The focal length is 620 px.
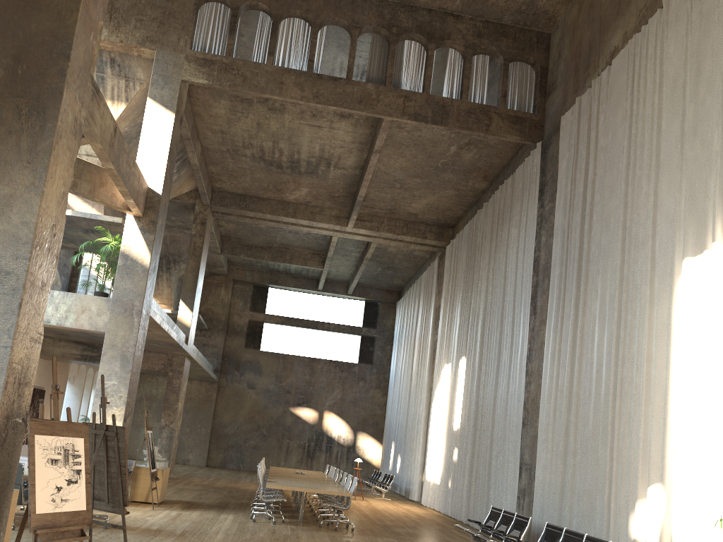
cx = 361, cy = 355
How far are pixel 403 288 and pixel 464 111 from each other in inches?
625

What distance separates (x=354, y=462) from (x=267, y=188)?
46.9 feet

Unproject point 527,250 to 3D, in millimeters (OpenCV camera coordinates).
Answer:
(3610, -2284, 13530)

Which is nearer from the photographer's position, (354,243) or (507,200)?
(507,200)

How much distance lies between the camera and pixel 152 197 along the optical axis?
12602 millimetres

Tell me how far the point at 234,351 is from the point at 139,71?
54.8 feet

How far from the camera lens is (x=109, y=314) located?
12.2 m

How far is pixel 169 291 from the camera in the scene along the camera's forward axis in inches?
1013

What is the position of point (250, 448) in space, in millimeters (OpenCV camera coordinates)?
(-5118, 4310, 28555)

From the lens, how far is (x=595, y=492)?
945 cm

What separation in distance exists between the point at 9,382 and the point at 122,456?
6.97 ft

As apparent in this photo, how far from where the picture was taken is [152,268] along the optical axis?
12694 millimetres

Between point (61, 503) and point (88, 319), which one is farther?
point (88, 319)

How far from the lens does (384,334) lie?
3014 centimetres

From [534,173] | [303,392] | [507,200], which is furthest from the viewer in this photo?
[303,392]

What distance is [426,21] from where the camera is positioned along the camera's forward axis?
13972mm

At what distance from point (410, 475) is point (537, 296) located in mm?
10632

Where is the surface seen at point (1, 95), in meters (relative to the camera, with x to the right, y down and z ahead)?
(-3.27, -2.36, 5.64)

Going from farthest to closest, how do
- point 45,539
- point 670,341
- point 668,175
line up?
point 668,175 → point 670,341 → point 45,539

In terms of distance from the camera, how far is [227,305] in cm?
2896

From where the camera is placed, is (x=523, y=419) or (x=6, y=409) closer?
(x=6, y=409)

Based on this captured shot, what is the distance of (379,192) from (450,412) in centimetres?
700

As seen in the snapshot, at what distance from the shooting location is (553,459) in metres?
11.0
